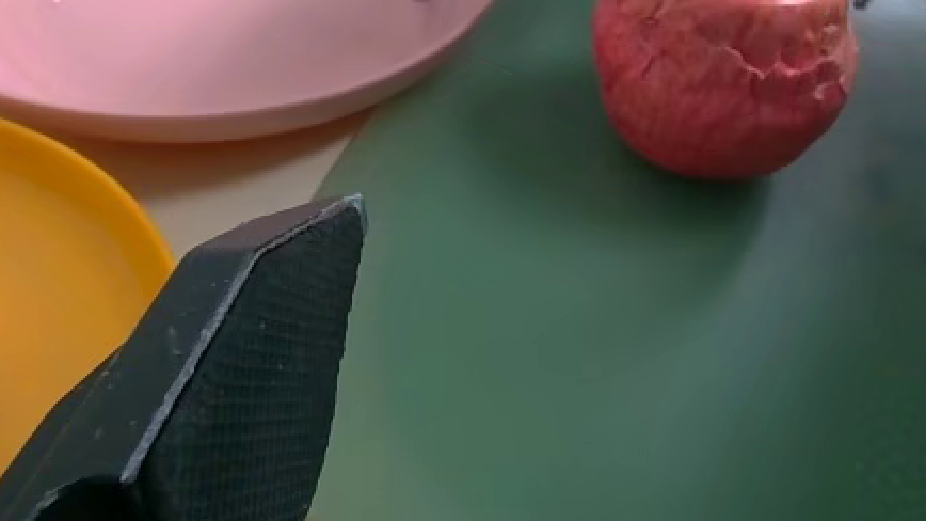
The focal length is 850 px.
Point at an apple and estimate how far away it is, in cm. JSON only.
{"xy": [722, 33], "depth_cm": 21.0}
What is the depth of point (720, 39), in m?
0.210
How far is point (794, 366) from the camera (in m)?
0.212
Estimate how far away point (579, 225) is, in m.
0.235
